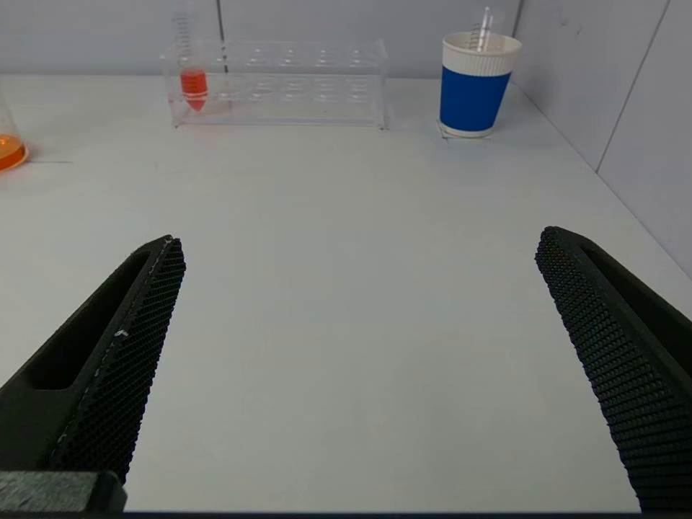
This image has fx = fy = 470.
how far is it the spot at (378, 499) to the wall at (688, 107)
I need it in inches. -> 13.5 inches
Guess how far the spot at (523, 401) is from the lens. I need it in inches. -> 10.0 inches
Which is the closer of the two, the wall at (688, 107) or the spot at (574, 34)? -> the wall at (688, 107)
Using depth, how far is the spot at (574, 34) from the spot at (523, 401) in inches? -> 16.6 inches
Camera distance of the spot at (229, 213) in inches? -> 15.2 inches
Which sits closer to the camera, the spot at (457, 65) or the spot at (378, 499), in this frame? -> the spot at (378, 499)
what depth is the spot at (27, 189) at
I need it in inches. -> 16.0 inches
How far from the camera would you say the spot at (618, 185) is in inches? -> 16.8 inches
